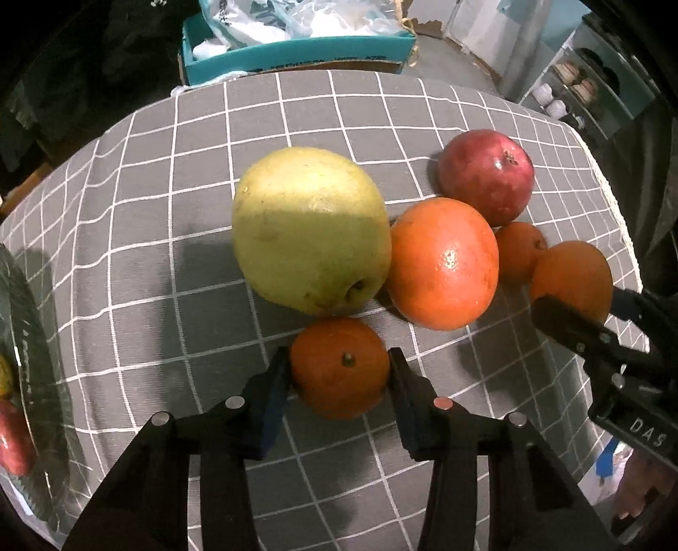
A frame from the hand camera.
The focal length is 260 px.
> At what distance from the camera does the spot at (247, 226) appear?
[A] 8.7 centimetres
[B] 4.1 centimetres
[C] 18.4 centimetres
A
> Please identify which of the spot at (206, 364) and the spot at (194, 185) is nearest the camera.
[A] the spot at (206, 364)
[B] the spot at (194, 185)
A
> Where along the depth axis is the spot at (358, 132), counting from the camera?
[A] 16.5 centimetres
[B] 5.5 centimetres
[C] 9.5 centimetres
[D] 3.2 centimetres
A
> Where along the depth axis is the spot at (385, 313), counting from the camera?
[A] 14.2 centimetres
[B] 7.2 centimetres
A
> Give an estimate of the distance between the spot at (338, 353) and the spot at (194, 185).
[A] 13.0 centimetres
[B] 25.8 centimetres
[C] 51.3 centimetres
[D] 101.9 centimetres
A
